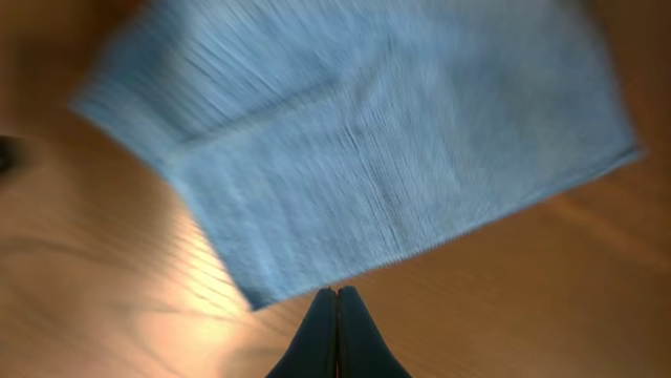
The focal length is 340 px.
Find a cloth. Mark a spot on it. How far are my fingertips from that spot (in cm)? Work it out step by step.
Where the fingertips would meet: at (331, 312), depth ≈ 9.5 cm
Cloth: at (352, 126), depth ≈ 25.8 cm
Ahead = object depth - fingertip depth = 25.8 - 9.5 = 16.3 cm
Right of the fingertips ≈ 1.6 cm
Down from the fingertips ≈ -8.1 cm
Straight-line distance = √(ahead² + right² + down²) = √(16.3² + 1.6² + (-8.1)²) = 18.3 cm
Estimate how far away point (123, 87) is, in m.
0.260
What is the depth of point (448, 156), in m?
0.259
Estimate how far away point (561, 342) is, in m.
0.276
